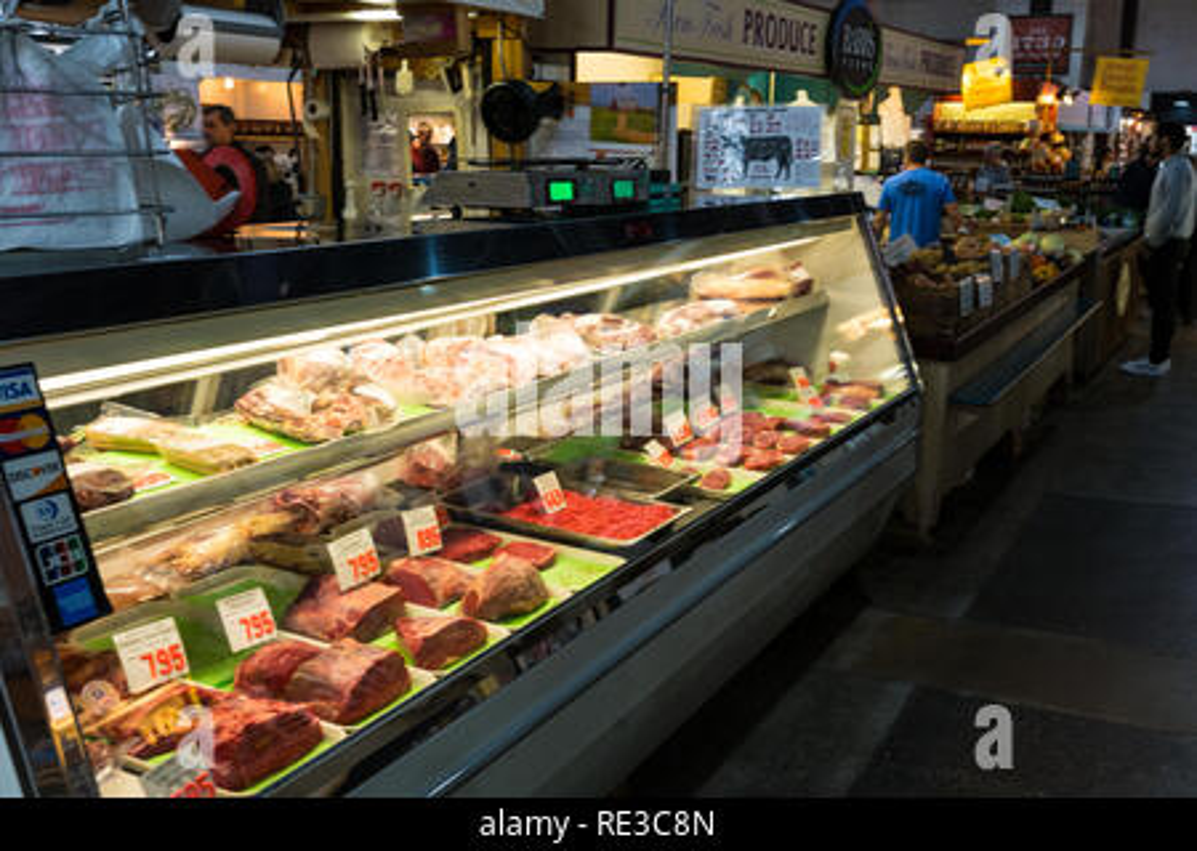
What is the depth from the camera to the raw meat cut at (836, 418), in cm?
430.9
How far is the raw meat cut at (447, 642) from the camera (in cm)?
242.4
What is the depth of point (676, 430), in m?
3.867
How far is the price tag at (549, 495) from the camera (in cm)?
328.3
